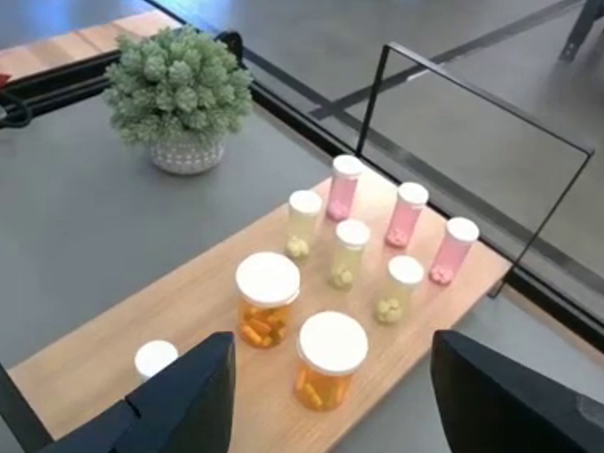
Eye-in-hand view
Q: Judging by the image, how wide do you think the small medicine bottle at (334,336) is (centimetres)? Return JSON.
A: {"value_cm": 3.8}
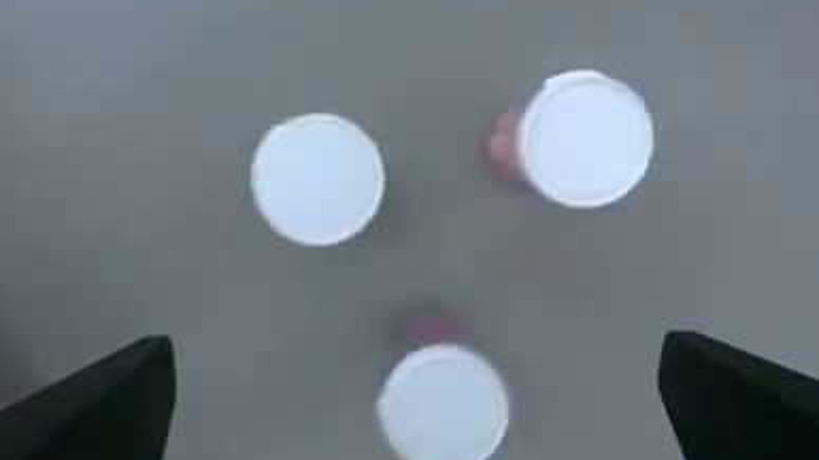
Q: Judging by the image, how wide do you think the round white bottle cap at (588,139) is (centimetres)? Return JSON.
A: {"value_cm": 2.6}
